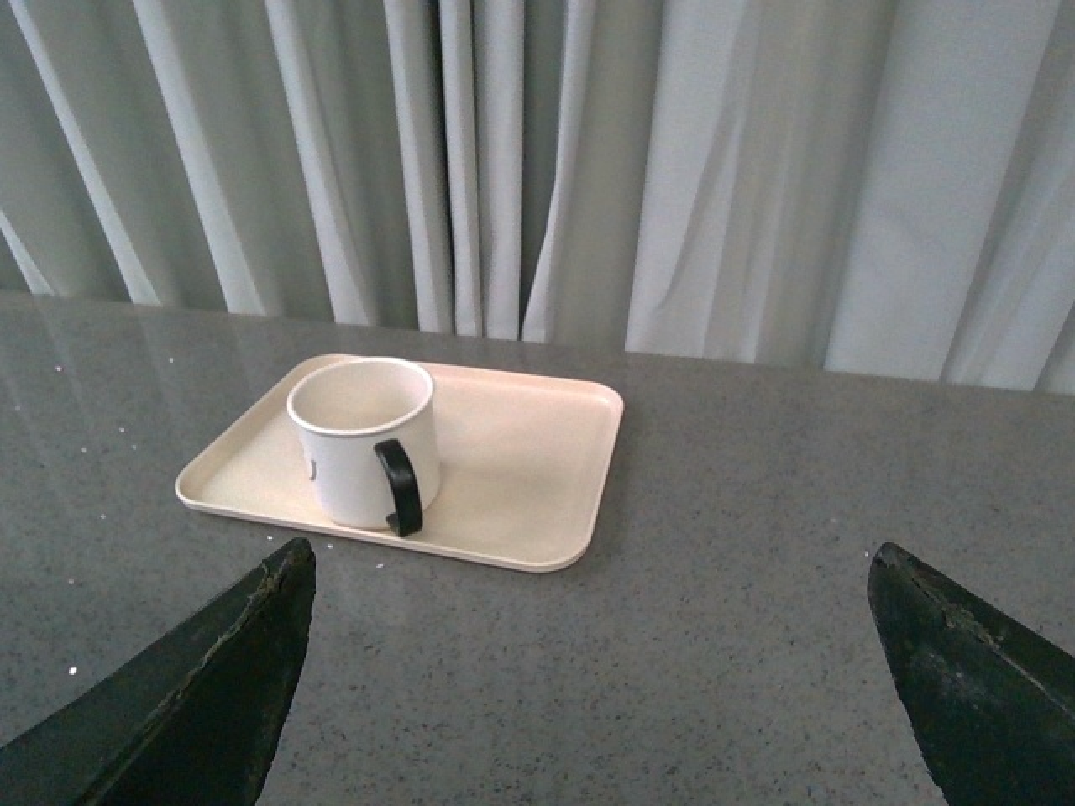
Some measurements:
### Express, in the camera's frame, the shift needed to bring the mug seen at <360, 412> to the location of the handle seen at <405, 521>: left/right, up/down, forward/back. Give it in inches. Use signs: + is right and up and forward.
(1.9, -2.6, -3.0)

### Do you think the mug is too wide for the gripper fingers if they open to 1.4 in? Write 1 for yes and 0 for no.
1

